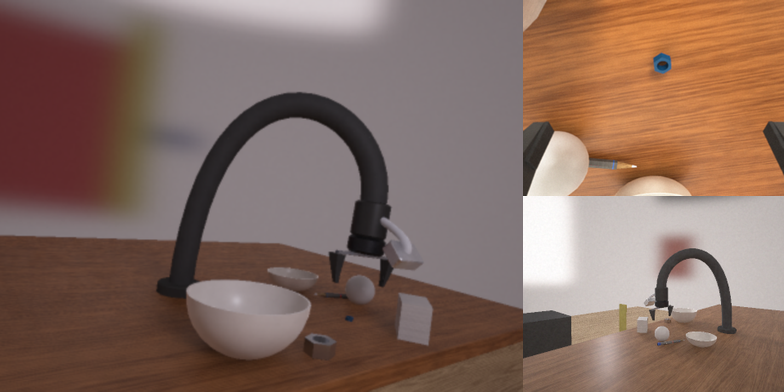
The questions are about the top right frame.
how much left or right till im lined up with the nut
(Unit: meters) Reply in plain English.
Roughly 0.005m to the right for the nut.

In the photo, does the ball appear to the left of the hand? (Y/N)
Y

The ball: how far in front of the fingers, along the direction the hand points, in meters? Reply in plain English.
It's 0.017m.

